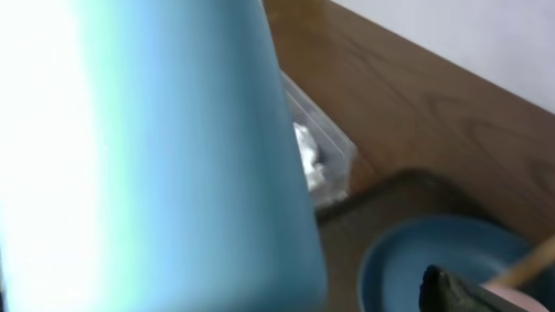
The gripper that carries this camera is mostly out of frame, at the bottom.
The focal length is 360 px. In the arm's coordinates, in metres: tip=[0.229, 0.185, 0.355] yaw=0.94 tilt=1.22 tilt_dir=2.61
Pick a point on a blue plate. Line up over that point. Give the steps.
Blue plate: pixel (460, 243)
Spot straight below the gripper: below the image
Error right in the image ~ 0.191 m
Error up in the image ~ 0.198 m
Image right, in the arm's axes = (cos(yaw), sin(yaw)) = (cos(0.94), sin(0.94)) = (0.590, 0.808)
Image up, in the arm's axes = (-sin(yaw), cos(yaw)) = (-0.808, 0.590)
Move = error right * image right + error up * image up = 0.191 * (0.590, 0.808) + 0.198 * (-0.808, 0.590) = (-0.047, 0.271) m
Goal = tip + move = (0.229, 0.185) + (-0.047, 0.271) = (0.182, 0.456) m
Distance to move = sqrt((-0.047)**2 + 0.271**2) = 0.275 m
Already lined up (within 0.02 m)? 0.275 >= 0.02, so no
